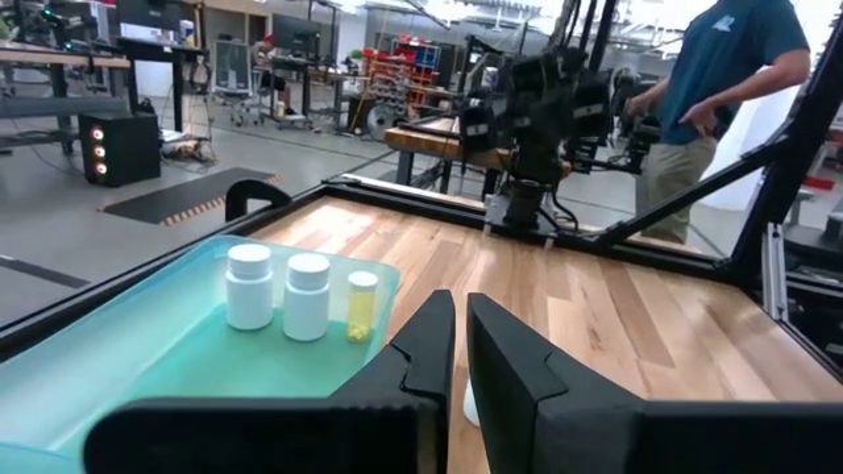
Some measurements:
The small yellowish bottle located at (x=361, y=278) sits 28.4cm from the gripper's fingertips.
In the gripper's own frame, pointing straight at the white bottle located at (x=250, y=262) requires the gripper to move down.
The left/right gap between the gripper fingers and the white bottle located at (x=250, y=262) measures 16.2cm left.
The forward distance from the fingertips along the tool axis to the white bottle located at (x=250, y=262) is 24.3cm.
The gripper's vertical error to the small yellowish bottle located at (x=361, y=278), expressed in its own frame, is 10.8cm down.
